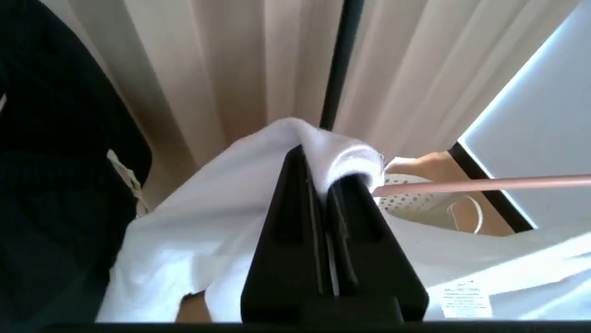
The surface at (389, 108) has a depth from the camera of 87.1 cm.
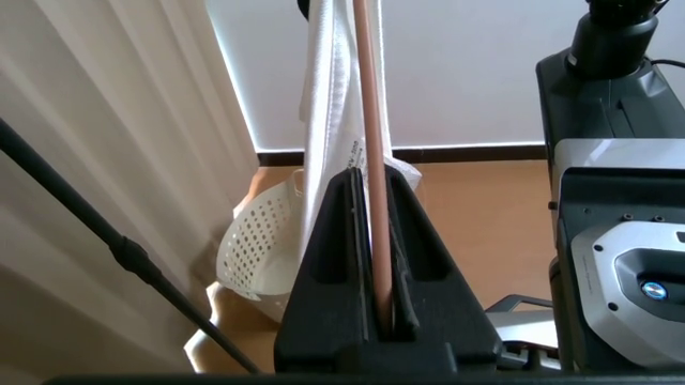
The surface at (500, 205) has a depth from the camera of 142.9 cm.
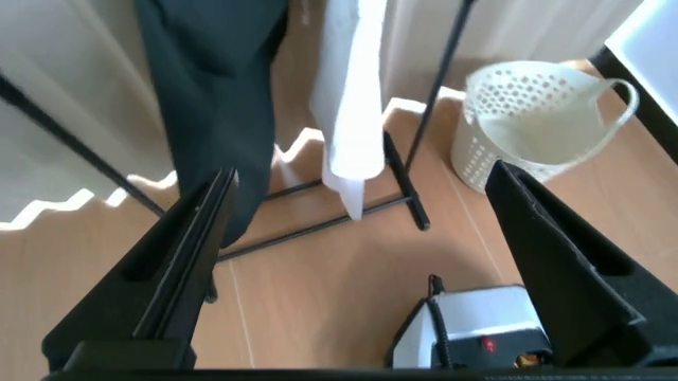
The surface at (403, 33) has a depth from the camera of 97.5 cm.
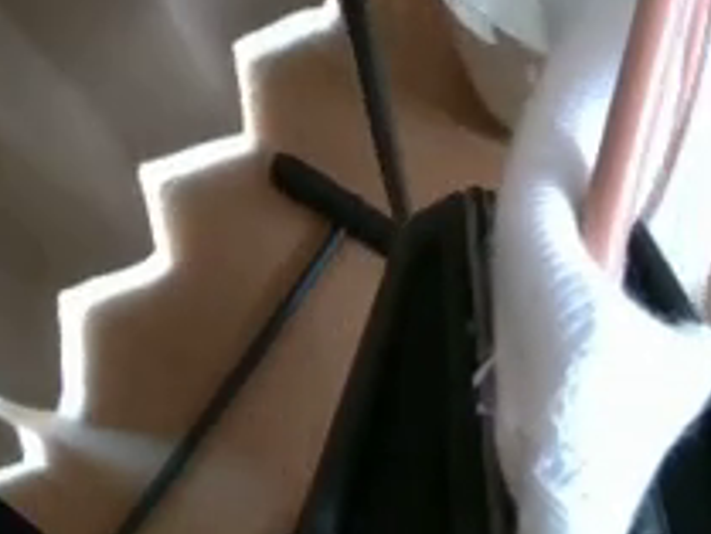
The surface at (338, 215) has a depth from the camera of 134.2 cm.
